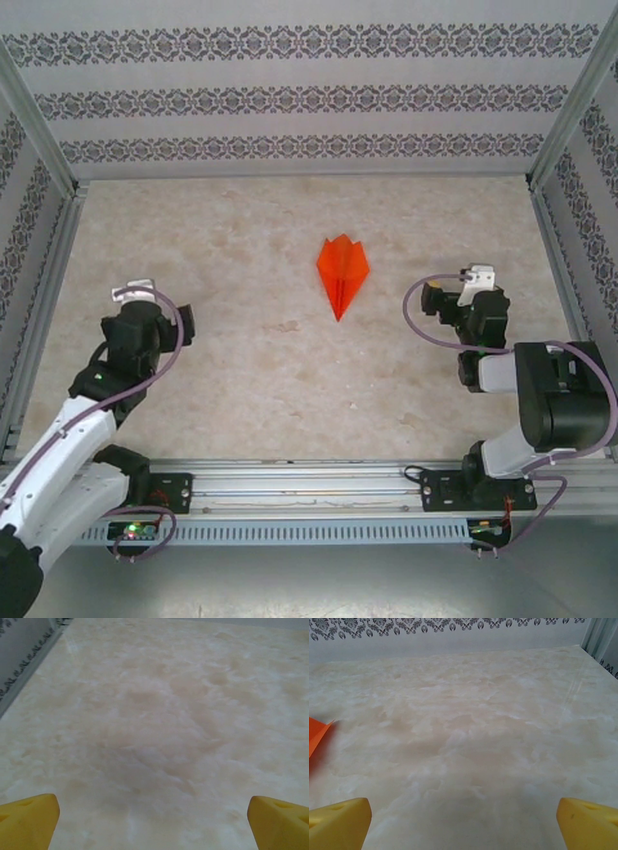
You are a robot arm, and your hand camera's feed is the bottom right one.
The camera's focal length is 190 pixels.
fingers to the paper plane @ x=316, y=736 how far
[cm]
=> 24.4
